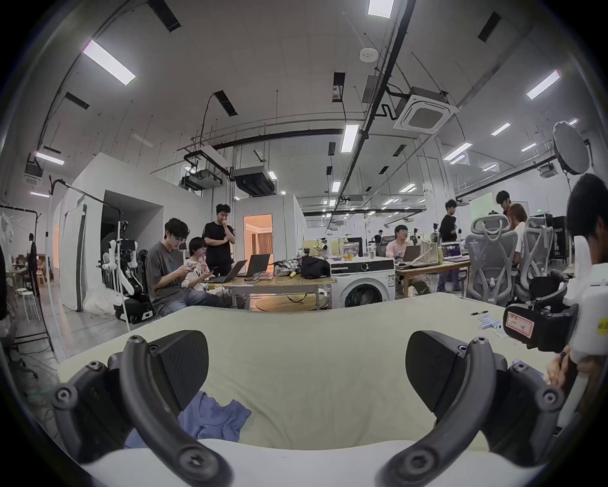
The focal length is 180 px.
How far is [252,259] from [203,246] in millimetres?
880

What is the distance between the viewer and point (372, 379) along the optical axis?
40.9 cm

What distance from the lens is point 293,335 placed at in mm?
775

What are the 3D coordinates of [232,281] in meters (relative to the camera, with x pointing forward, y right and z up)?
(1.376, -0.581, -0.303)

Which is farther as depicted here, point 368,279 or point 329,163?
point 329,163

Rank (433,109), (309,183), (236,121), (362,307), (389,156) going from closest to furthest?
(362,307)
(433,109)
(236,121)
(389,156)
(309,183)

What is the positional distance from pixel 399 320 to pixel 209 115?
6.606 meters

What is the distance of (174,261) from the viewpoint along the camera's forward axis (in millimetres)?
1401

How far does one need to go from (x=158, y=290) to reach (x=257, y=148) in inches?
271.86

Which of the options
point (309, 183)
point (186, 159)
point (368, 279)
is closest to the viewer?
point (368, 279)

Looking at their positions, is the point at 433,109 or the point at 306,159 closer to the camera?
the point at 433,109

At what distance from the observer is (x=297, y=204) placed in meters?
7.274

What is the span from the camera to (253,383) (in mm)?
414

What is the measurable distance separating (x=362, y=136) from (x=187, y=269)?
4481 mm

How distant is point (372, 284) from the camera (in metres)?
1.467

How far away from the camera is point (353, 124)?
306.0 cm

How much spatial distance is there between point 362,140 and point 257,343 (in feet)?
15.567

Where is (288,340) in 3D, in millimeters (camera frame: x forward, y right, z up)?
(714, -71, -423)

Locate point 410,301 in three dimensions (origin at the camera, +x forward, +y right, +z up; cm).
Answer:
(109.1, 75.1, -40.4)

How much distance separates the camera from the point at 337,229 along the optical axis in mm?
8841

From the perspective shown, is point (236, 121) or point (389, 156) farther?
point (389, 156)

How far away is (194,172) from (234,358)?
6.065 m

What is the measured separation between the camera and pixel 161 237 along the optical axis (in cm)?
386.2
